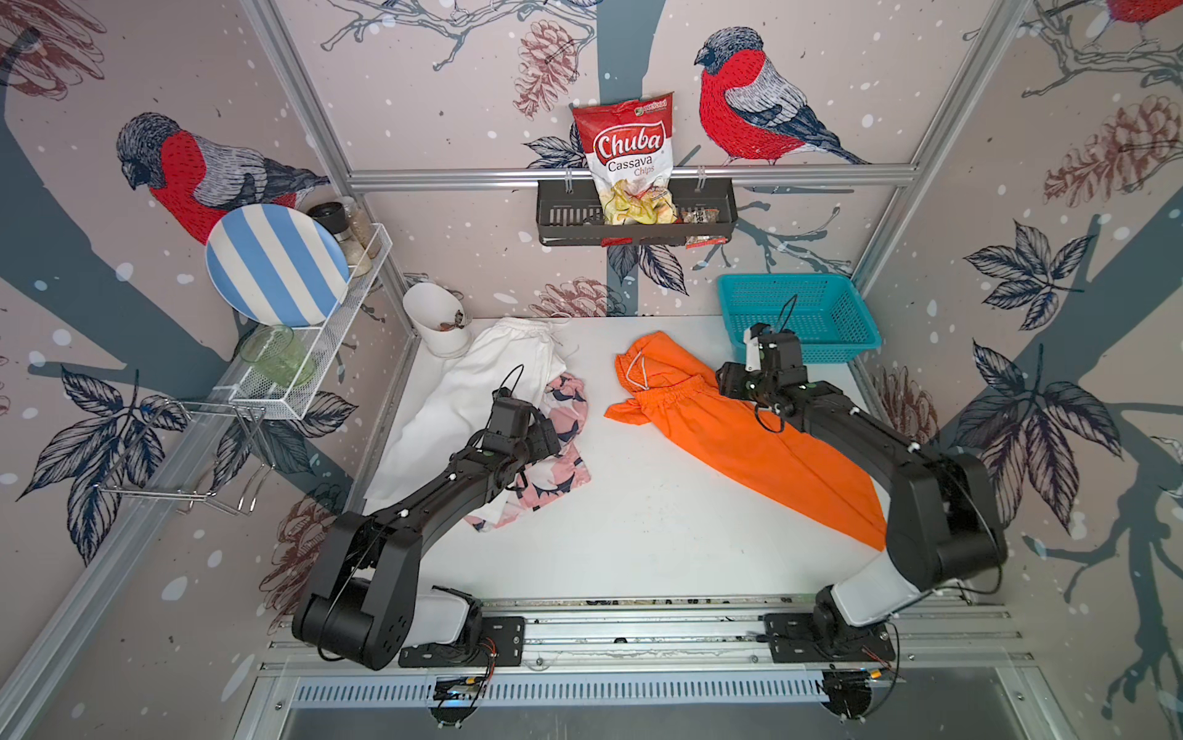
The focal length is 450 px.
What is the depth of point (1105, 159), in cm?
60.7
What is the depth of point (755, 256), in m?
1.163
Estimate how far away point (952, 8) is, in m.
0.749
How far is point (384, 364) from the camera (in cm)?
117.8
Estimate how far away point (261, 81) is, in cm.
74.1
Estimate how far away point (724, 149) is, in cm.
94.9
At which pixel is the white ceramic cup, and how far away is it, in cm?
(434, 311), 111.6 cm
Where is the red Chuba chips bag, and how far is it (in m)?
(627, 145), 0.810 m
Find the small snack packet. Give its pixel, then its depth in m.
(691, 215), 0.924 m
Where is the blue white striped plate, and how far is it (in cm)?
(276, 264), 73.7 cm
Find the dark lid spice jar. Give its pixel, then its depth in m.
(335, 216), 0.804 m
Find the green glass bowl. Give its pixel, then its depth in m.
(274, 350), 0.704 m
